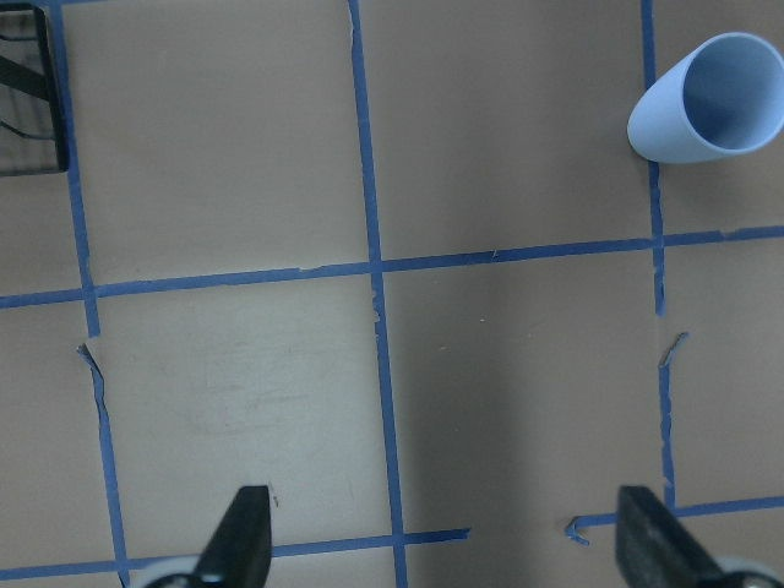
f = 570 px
Q1. How much reach is still needed along the approach axis to get level with the cup near x=714, y=107 in centimeters?
A1. 30.4 cm

Q2. Sideways, where's the cup near x=714, y=107 compared to the fingertips in centimeters?
A2. 23.4 cm right

Q3. Give the up/down error between the gripper's forward axis and the cup near x=714, y=107, measured in the wrist camera view. (in centimeters)
A3. 17.2 cm up

